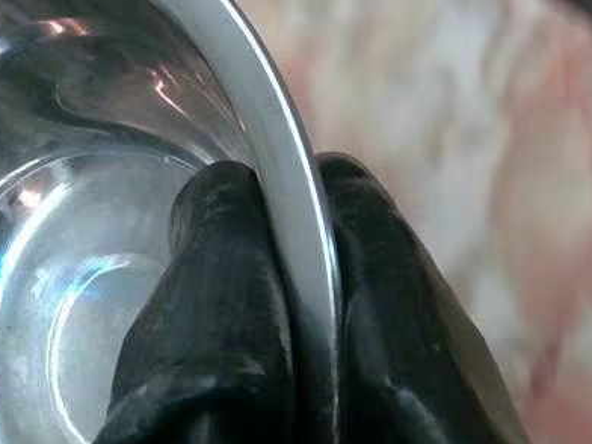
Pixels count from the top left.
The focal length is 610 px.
- What's the depth to the surface at <346, 212>? Answer in a sentence.
- The surface at <346, 212> is at a depth of 0.069 meters.
- What's the depth to the surface at <505, 269>? Answer in a sentence.
- The surface at <505, 269> is at a depth of 0.146 meters.
- What's the depth to the surface at <322, 227>? Answer in a sentence.
- The surface at <322, 227> is at a depth of 0.063 meters.
- What's the depth to the surface at <132, 142>? Answer in a sentence.
- The surface at <132, 142> is at a depth of 0.131 meters.
- What's the depth to the surface at <41, 328>? Answer in a sentence.
- The surface at <41, 328> is at a depth of 0.141 meters.
- What's the depth to the surface at <111, 230>? Answer in a sentence.
- The surface at <111, 230> is at a depth of 0.135 meters.
- Let me know the depth of the surface at <37, 53>. Answer in a sentence.
- Measured from the camera, the surface at <37, 53> is 0.123 meters away.
